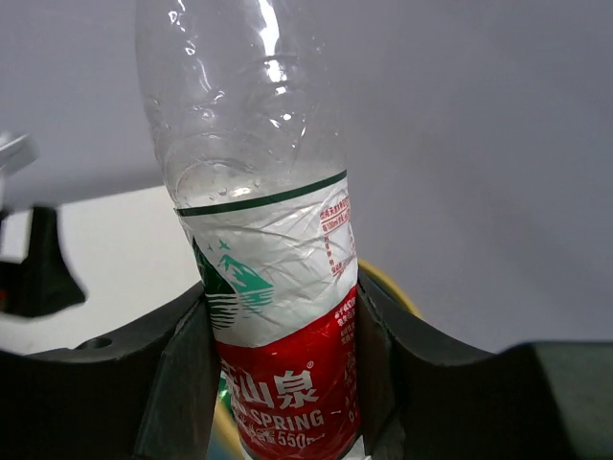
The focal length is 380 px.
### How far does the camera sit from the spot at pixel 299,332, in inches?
~4.0 in

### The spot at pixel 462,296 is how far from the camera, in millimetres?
~562 mm

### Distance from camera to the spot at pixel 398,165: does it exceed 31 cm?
yes

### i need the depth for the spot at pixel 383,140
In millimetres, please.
~595 mm

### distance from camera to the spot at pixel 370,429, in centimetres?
~9.2 cm

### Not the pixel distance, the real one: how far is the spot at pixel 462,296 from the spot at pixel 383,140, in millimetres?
~269 mm

